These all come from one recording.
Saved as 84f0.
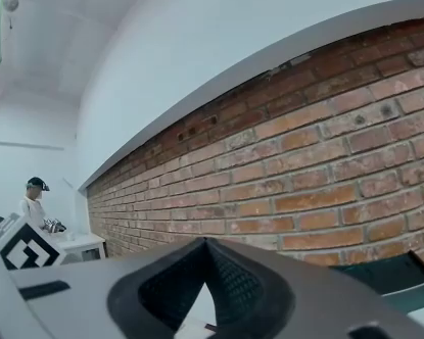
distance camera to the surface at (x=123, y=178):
43.1in
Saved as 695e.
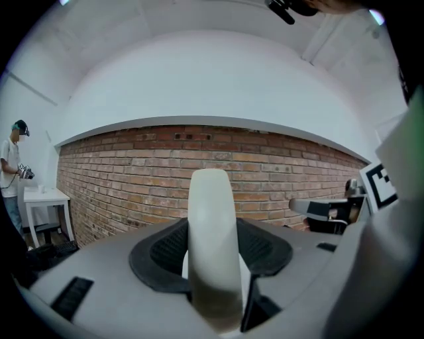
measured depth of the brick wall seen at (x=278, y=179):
22.7in
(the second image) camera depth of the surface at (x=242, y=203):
21.8in
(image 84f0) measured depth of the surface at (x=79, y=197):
75.4in
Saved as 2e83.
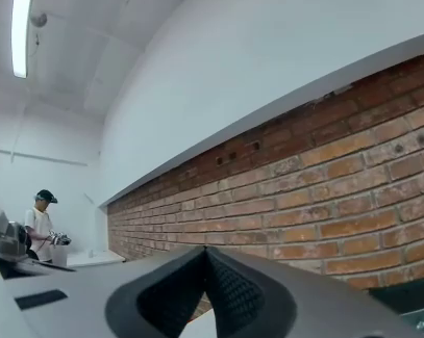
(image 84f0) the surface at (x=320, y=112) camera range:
14.8in
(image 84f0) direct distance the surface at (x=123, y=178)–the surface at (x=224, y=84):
40.4in
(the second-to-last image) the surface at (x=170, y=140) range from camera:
23.5in
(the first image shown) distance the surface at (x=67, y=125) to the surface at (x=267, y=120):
125.7in
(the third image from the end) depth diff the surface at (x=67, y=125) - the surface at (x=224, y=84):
61.1in
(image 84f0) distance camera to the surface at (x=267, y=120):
18.6in
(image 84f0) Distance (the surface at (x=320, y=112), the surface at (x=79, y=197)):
113.3in
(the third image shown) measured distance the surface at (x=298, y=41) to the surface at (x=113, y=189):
69.3in
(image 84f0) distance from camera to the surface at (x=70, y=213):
70.7in
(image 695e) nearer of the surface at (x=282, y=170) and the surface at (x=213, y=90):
The surface at (x=213, y=90)
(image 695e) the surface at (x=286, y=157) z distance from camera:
23.5in
